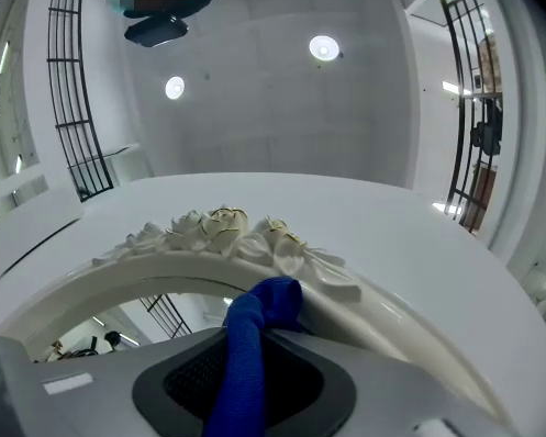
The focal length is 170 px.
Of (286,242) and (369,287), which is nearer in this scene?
(369,287)

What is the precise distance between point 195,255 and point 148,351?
0.378 ft

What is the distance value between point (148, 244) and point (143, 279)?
0.148 feet

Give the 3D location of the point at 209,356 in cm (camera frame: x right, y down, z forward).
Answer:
(-2.9, 6.6, 6.0)

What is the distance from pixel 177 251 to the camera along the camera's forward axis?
0.16 meters

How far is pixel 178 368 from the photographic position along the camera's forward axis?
4.2 cm

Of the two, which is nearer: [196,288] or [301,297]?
[301,297]

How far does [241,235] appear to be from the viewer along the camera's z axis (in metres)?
0.16

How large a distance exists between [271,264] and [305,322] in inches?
2.05

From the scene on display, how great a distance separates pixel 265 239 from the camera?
14.7cm

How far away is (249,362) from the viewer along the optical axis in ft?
0.22

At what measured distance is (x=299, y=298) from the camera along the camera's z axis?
106 millimetres

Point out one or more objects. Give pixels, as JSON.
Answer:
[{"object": "ceiling", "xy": [258, 79]}]

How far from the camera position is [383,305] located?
86 mm

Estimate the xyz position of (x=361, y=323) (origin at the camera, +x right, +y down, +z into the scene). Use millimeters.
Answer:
(54, 58, 80)

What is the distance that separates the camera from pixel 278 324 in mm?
97

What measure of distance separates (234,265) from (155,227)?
0.420 feet

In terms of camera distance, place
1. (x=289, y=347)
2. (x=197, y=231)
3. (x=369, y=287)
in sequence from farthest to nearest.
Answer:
(x=197, y=231)
(x=369, y=287)
(x=289, y=347)
